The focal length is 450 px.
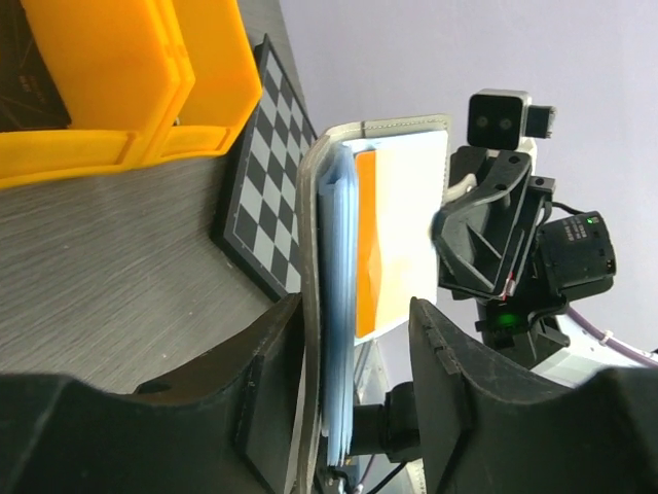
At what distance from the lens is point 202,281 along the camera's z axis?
38.0 cm

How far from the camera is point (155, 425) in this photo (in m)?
0.047

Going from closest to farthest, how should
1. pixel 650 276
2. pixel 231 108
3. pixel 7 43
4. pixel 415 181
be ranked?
pixel 415 181
pixel 7 43
pixel 231 108
pixel 650 276

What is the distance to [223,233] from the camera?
1.279ft

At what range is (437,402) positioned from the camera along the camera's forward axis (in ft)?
0.278

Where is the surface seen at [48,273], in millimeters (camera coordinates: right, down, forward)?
(-151, 14, 251)

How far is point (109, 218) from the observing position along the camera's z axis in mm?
299

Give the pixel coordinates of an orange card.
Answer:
(367,247)

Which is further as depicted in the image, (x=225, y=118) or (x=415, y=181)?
(x=225, y=118)

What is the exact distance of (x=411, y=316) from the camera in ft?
0.413

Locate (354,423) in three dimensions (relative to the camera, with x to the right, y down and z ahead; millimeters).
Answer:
(33, 225, 562)

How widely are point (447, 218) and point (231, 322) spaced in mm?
250

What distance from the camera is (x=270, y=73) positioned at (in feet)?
1.825

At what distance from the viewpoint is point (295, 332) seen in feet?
0.394

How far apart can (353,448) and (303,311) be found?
19.69 inches

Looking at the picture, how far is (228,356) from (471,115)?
0.303 m

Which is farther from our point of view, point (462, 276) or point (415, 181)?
point (462, 276)

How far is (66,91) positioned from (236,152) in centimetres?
18.8
